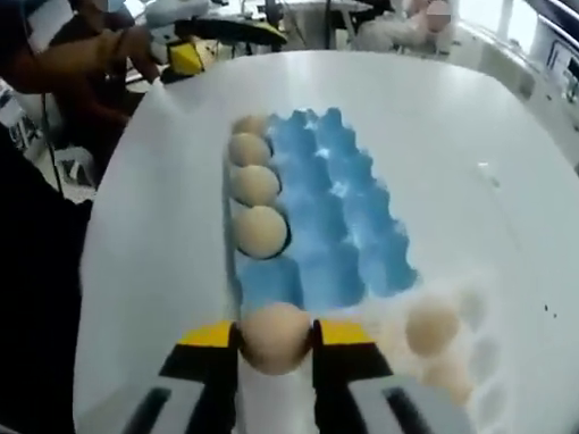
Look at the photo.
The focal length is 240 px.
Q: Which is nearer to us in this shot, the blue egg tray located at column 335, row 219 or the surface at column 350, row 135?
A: The closer one is the blue egg tray located at column 335, row 219.
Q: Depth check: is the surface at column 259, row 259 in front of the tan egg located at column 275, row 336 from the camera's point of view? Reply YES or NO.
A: NO
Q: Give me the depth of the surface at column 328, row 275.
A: Roughly 0.180 meters.
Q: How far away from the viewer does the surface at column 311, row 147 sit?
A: That's 0.250 meters.
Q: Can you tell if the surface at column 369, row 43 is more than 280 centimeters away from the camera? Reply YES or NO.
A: NO
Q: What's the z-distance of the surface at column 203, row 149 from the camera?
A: It's roughly 0.296 meters from the lens.
